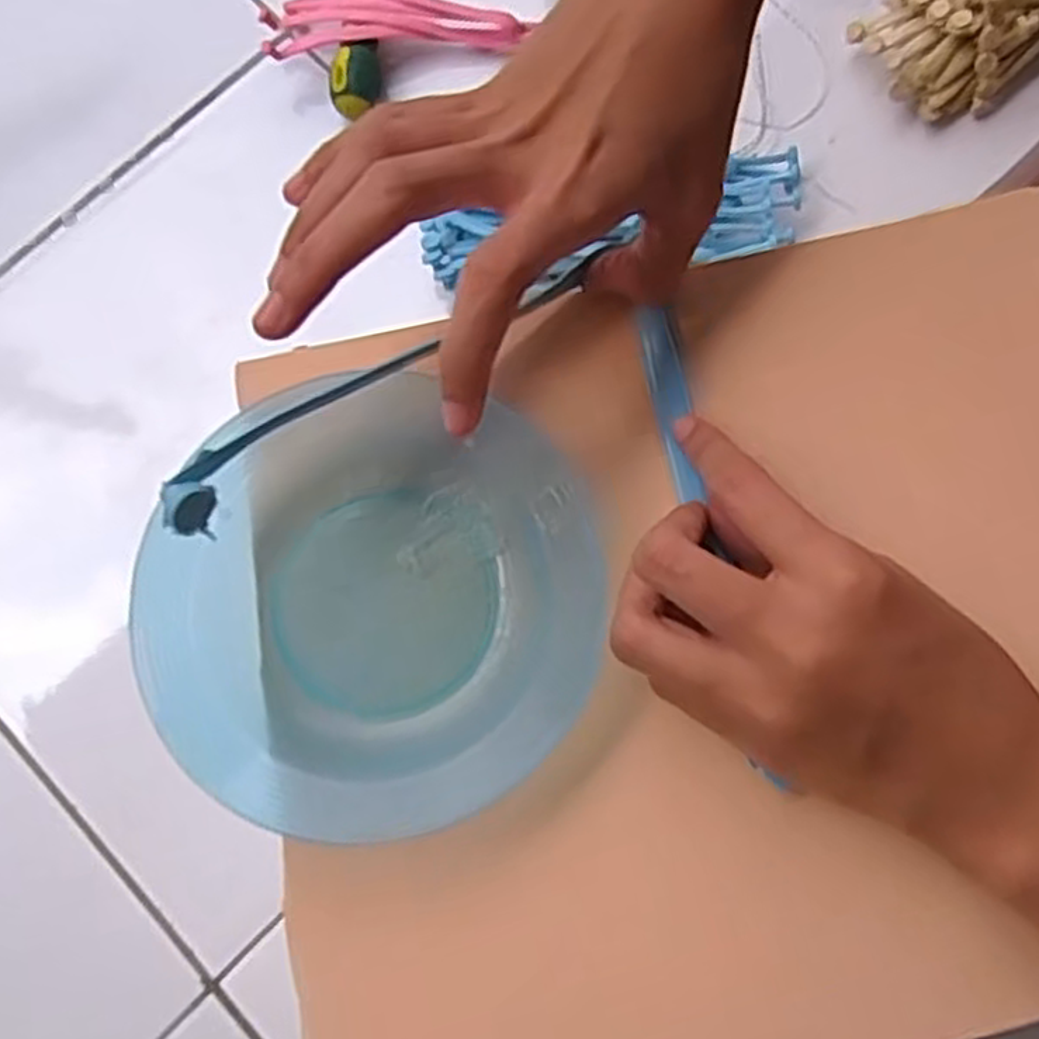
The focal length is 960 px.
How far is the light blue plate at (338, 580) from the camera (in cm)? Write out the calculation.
Edge pixels: (129, 607), (607, 607)
Physical span: about 14.1 cm
Apparent span = 607 - 129 = 478 px
Depth = focal length * physical span / apparent span = 960 * 14.1 / 478 = 28.3 cm
